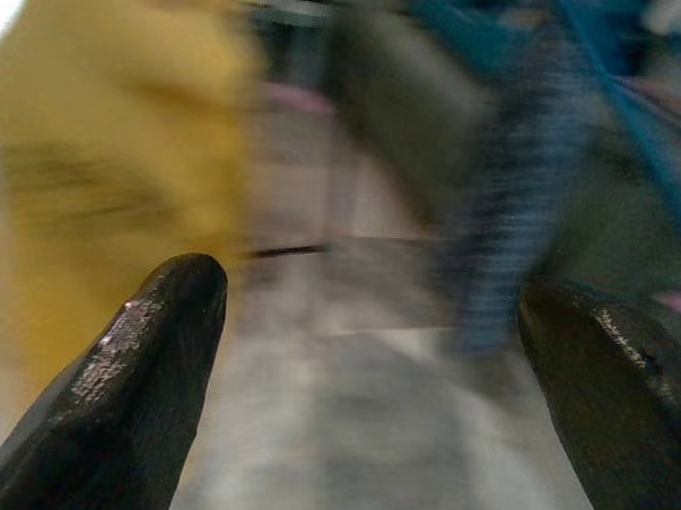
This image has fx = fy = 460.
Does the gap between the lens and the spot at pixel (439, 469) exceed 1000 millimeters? No.
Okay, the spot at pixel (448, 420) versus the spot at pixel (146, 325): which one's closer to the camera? The spot at pixel (146, 325).
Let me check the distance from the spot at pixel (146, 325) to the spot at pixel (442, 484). 908 millimeters.
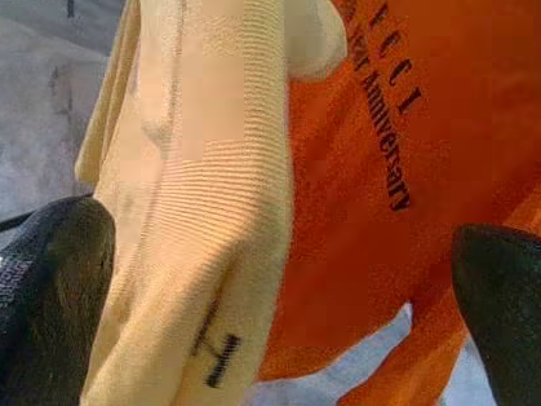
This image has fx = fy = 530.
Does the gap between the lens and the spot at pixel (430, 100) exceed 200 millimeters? Yes.
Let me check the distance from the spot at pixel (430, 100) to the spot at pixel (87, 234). 326 millimeters.
